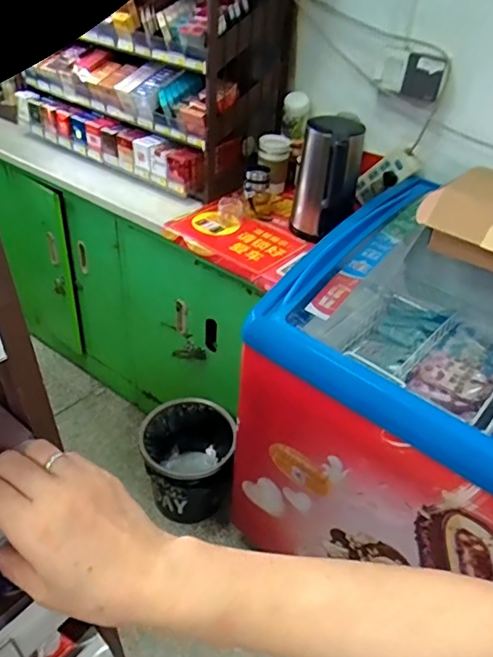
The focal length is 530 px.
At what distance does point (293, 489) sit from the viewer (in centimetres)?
114.8

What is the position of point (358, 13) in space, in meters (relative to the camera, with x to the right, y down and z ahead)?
(0.272, -0.765, 1.277)

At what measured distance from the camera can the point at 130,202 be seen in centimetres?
139.7

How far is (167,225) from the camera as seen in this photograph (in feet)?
4.208

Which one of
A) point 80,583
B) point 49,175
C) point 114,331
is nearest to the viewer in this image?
point 80,583

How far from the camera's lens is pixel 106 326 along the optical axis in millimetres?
1769

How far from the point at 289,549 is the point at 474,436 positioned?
2.045 ft

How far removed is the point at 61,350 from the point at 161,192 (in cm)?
91.8

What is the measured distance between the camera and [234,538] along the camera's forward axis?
147.5 centimetres

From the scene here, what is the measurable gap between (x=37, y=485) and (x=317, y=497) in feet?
2.844

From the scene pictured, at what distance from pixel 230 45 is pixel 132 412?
1217mm

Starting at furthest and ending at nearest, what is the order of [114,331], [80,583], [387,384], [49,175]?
[114,331] → [49,175] → [387,384] → [80,583]

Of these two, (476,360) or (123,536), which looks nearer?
(123,536)

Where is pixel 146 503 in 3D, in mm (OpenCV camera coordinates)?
(-307, 536, 1610)

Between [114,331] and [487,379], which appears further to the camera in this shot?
[114,331]

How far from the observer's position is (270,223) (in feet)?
4.380

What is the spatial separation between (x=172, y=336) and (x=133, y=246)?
0.282 m

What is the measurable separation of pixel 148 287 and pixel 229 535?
743 millimetres

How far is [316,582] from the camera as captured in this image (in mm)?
309

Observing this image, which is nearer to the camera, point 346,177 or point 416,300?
point 346,177

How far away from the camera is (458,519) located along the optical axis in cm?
86.9

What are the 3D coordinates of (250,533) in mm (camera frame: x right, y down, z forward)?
(10, 536, 1376)

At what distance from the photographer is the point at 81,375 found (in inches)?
78.91
